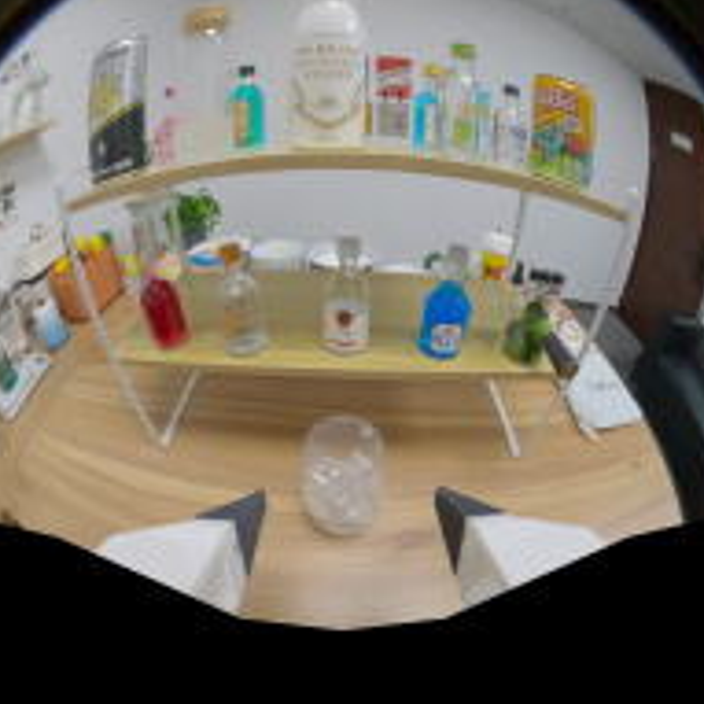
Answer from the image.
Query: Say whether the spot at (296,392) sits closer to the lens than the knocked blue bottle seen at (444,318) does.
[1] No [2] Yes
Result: [1] No
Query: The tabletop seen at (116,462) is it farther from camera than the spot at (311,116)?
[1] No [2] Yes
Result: [2] Yes
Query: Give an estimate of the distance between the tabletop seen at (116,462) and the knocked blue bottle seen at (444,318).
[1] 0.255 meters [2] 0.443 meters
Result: [2] 0.443 meters
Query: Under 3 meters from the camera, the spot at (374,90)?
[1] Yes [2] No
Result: [1] Yes
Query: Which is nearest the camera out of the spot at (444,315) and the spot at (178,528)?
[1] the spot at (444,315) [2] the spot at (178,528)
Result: [2] the spot at (178,528)
